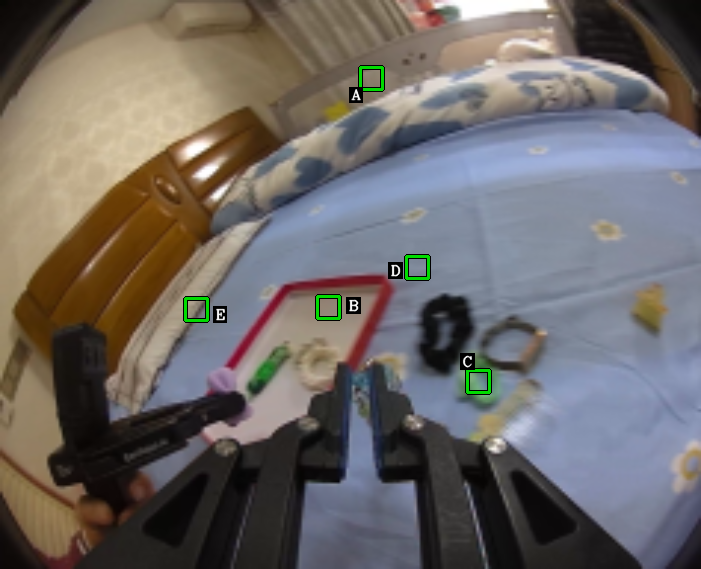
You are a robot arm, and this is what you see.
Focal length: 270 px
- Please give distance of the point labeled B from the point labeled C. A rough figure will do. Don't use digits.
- Twenty-four centimetres.
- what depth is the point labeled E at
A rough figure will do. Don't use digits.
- Sixty-five centimetres.
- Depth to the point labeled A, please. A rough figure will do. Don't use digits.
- One hundred thirteen centimetres.
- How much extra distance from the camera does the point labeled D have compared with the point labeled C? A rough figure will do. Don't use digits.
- Sixteen centimetres.
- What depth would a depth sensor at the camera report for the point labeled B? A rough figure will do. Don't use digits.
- Thirty-nine centimetres.
